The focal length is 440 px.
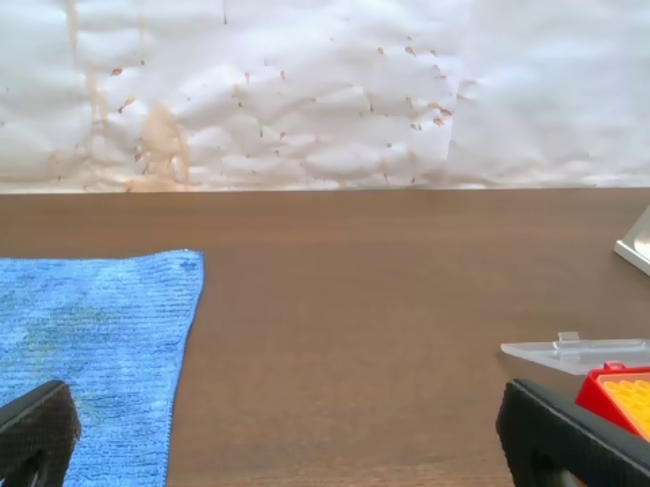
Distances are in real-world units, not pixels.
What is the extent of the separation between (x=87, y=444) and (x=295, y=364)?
150 mm

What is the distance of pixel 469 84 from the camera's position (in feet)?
1.942

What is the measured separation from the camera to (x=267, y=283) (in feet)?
1.386

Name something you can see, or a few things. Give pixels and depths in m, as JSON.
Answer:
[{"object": "cloth", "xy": [16, 353], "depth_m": 0.310}]

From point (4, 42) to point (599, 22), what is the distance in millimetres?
726

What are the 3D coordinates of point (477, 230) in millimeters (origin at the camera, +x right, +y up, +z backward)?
(179, 15, -544)

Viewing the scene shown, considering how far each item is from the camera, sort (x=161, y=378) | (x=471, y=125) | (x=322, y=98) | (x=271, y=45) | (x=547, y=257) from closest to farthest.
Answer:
(x=161, y=378)
(x=547, y=257)
(x=271, y=45)
(x=322, y=98)
(x=471, y=125)

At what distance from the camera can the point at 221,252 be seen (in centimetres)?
46.4

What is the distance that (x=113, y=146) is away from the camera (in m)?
0.554

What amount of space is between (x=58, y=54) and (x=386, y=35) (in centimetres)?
39.9

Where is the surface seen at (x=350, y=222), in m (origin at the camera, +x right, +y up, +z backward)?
(0.029, 0.025, -0.543)

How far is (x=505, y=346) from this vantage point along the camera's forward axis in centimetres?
36.6

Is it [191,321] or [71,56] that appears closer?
[191,321]

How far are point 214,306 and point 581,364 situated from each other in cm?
29.6

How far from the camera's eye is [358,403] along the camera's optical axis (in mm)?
307

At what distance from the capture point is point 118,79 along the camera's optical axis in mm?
519

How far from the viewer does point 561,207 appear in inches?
24.08

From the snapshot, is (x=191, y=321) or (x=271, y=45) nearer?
(x=191, y=321)
